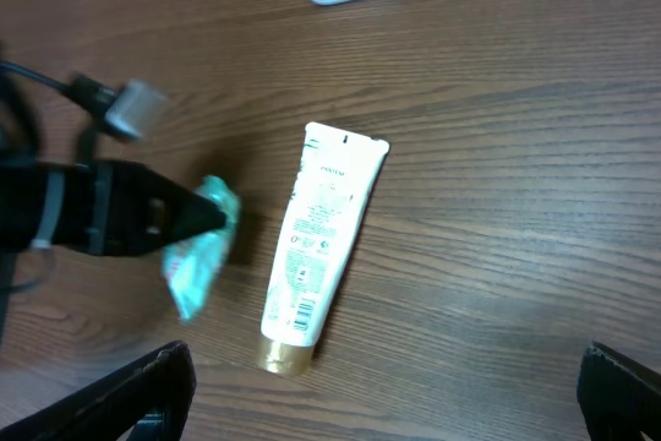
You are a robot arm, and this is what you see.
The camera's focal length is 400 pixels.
If the image is rotated 180 degrees, which side of the teal packet at (194, 259) does the tube end up on: right or left?
=> left
If the image were rotated by four quarter turns, would the teal packet at (194, 259) sit on the right or left?
=> left
For a loop over y counting down from height-1 in top-left-origin pixel coordinates, which is reached first, the tube or the teal packet at (194, 259)?
=> the teal packet
